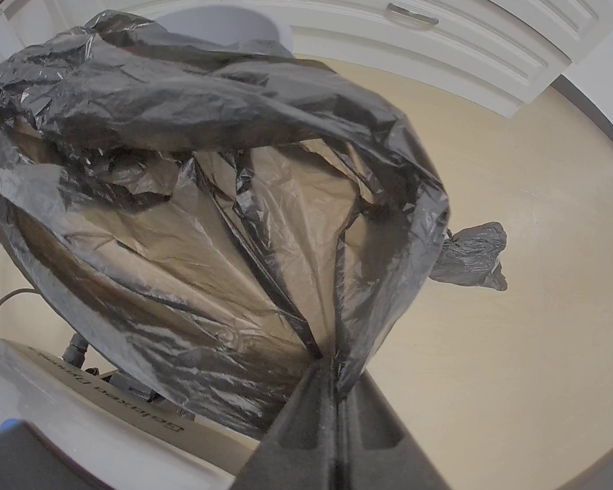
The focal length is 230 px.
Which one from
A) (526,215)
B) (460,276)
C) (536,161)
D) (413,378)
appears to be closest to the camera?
(460,276)

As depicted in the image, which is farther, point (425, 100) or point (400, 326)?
point (425, 100)

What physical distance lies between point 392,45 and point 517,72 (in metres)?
0.315

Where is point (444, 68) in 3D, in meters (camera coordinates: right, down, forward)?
(0.320, -0.428, 0.399)

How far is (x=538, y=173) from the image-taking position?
427mm

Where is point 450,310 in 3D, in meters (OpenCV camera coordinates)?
(0.239, 0.111, 0.329)

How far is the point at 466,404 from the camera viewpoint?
0.289 meters

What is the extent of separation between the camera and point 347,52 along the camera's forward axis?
43.3 centimetres

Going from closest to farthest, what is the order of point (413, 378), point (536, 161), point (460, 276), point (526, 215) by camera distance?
point (460, 276) → point (413, 378) → point (526, 215) → point (536, 161)

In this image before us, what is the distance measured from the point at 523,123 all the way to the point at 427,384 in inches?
31.91

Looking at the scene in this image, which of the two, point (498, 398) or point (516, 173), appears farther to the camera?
point (516, 173)

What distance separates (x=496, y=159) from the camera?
42.0cm

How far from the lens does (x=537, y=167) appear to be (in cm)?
43.2

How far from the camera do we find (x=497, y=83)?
0.371 metres

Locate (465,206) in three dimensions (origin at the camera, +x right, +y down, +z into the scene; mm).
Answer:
(307, -76, 378)

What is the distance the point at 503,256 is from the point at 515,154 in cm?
32.2

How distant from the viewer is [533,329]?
0.322 m

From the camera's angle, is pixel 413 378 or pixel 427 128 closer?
pixel 413 378

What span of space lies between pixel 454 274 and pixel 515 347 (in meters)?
0.266

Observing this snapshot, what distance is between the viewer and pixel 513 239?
0.369 meters

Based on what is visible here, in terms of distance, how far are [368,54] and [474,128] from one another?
320 mm

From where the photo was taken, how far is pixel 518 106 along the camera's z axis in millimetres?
405

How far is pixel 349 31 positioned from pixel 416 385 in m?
0.695
